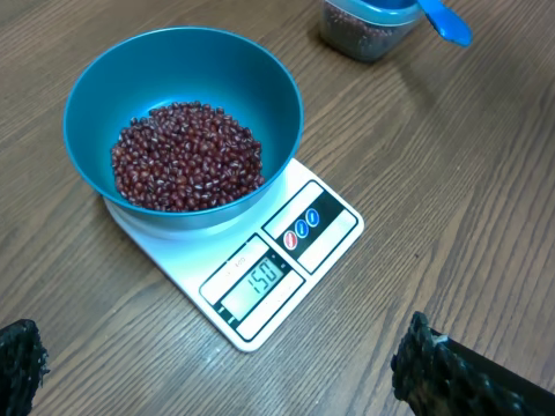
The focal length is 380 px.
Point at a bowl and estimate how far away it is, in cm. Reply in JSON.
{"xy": [105, 104], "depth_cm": 30.2}
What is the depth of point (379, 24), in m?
0.368
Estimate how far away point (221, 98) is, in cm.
33.8
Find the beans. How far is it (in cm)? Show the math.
Location: (187, 156)
Endpoints: (112, 164), (260, 149)
Size in pixels = √((260 - 112)² + (164 - 149)²) = 149 px
Actual size ≈ 12.3 cm
Depth = focal length × actual size / size in pixels = 380 × 12.3 / 149 = 31.4 cm
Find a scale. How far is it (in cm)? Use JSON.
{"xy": [319, 225], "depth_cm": 31.6}
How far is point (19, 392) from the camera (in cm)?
8.6
